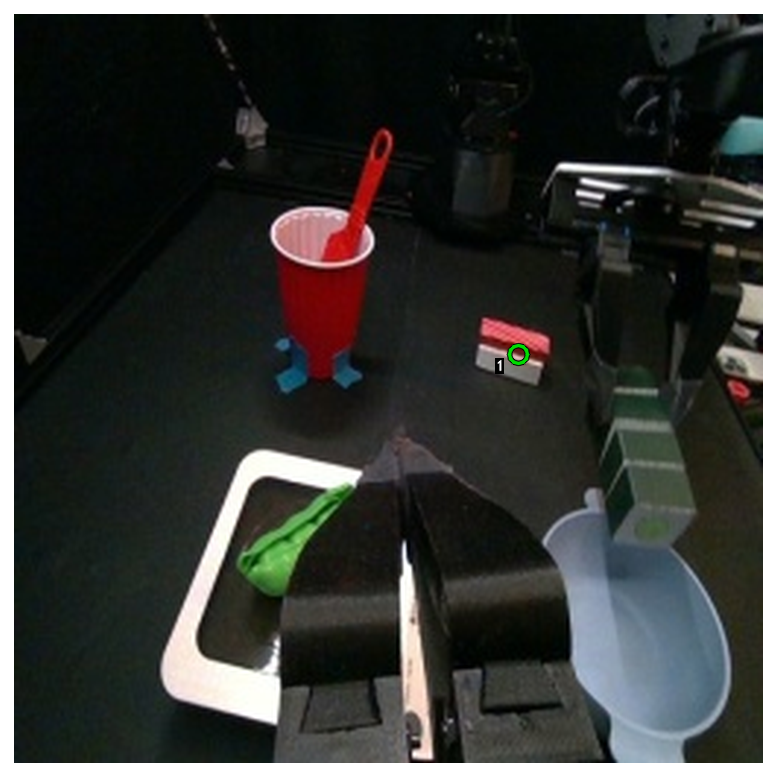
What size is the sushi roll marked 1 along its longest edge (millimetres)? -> 71
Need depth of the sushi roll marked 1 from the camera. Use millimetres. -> 505
